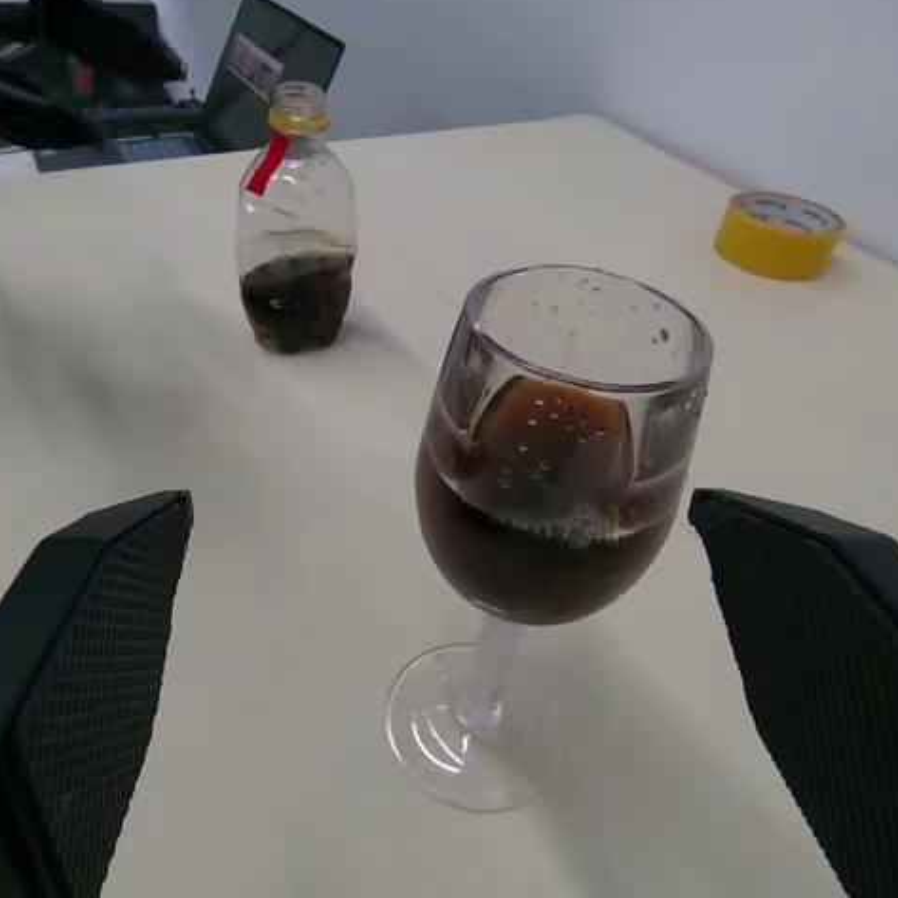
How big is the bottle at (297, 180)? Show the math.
Real size ~ 15.5 cm
Edges: (297, 82), (297, 352)
Size in the image = 352 - 82 = 270 px
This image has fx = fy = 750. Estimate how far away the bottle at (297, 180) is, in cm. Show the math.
Distance = focal length * real size / size in the image = 750 * 15.5 / 270 = 43.1 cm
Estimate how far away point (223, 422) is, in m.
0.426
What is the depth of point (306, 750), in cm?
28.1
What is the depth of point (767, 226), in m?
0.601
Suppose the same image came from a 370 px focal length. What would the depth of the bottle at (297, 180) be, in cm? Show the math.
Distance = focal length * real size / size in the image = 370 * 15.5 / 270 = 21.2 cm
